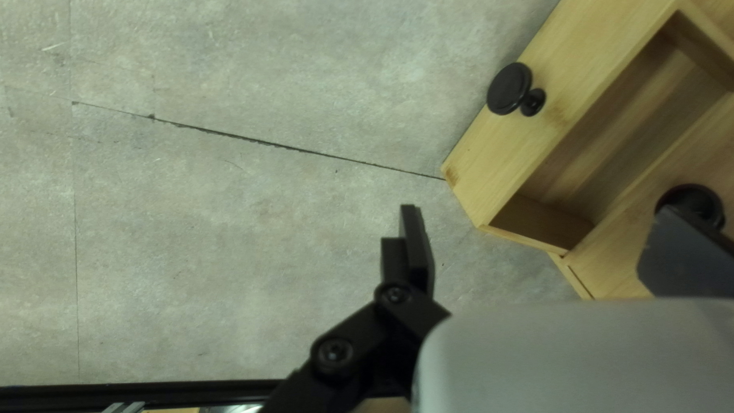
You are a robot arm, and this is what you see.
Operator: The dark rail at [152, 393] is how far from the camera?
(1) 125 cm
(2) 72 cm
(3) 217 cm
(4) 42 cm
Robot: 4
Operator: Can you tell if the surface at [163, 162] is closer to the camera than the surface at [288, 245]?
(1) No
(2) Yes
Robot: 2
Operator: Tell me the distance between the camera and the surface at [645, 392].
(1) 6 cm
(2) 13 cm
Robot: 1
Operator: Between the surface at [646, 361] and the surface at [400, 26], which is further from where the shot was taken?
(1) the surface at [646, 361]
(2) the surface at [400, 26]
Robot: 2
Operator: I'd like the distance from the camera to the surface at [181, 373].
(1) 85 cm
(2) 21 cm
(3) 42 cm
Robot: 3
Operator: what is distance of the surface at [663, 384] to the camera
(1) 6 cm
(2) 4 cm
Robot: 1
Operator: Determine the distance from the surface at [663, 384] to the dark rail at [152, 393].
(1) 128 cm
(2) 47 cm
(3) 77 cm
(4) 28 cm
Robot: 2
